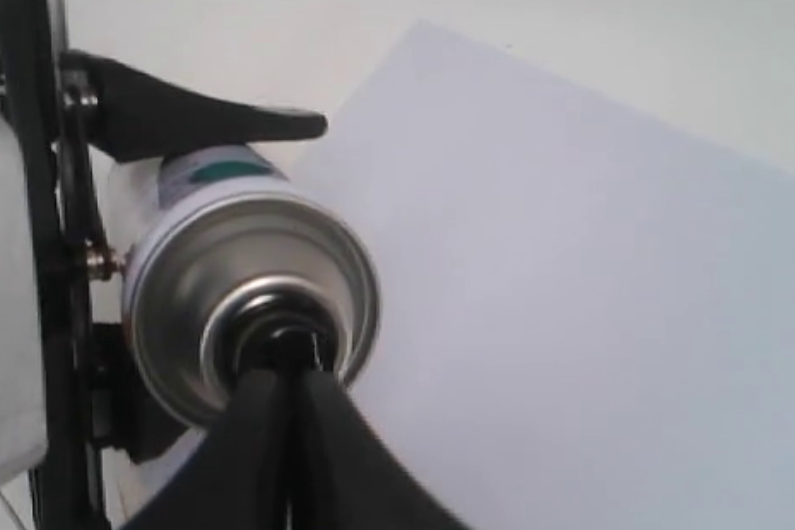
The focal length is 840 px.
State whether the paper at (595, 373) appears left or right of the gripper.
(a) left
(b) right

(b)

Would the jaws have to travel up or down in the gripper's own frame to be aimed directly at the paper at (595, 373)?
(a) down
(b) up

(a)

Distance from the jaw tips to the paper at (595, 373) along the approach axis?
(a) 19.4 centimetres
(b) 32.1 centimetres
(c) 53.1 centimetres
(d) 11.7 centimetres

(d)

